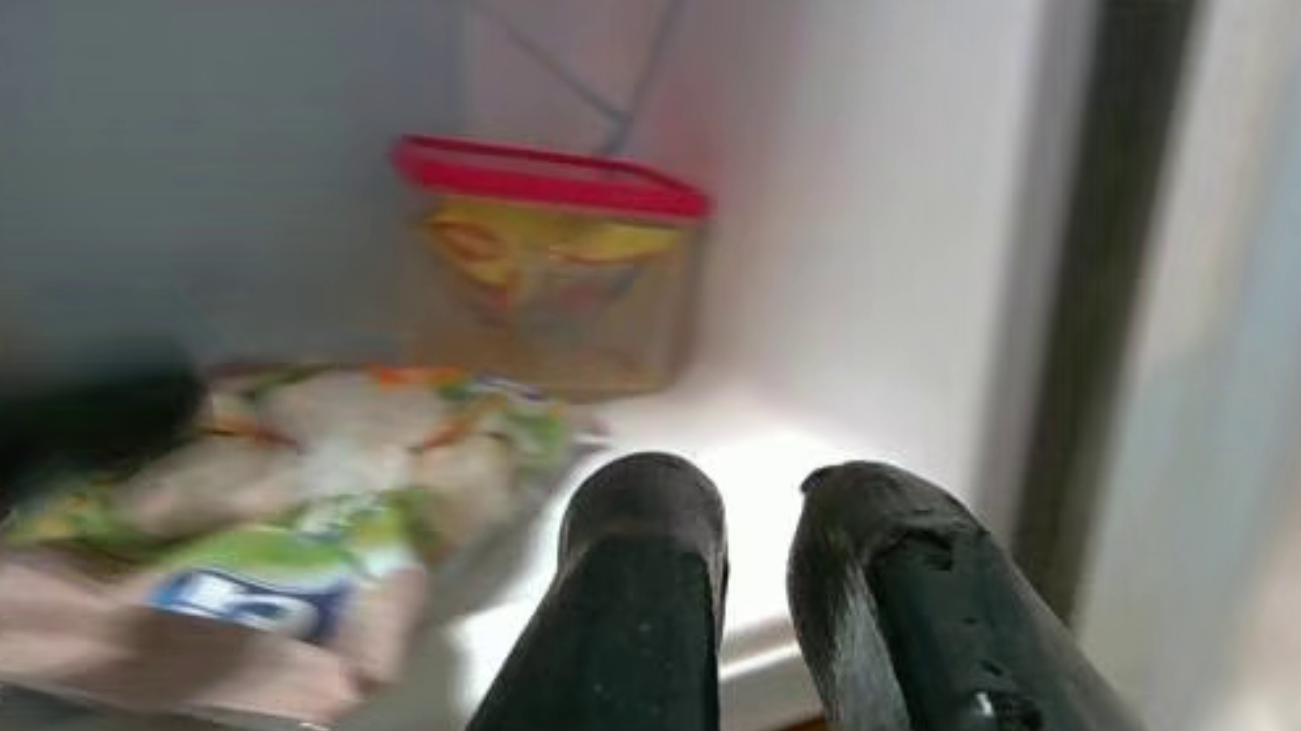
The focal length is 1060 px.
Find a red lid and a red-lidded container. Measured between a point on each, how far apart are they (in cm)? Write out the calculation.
Red lid: pixel (513, 174), depth ≈ 34.8 cm
Red-lidded container: pixel (550, 274), depth ≈ 34.7 cm
Offset across the image ≈ 3.5 cm
Depth offset = 34.8 − 34.7 = 0.1 cm
Total distance = √(offset across the image² + depth offset²) = √(3.5² + 0.1²) = 3.5 cm
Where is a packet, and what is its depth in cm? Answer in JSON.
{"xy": [240, 577], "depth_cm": 22.2}
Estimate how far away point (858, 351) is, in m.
0.273
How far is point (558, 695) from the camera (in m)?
0.062
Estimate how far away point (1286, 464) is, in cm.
15.9
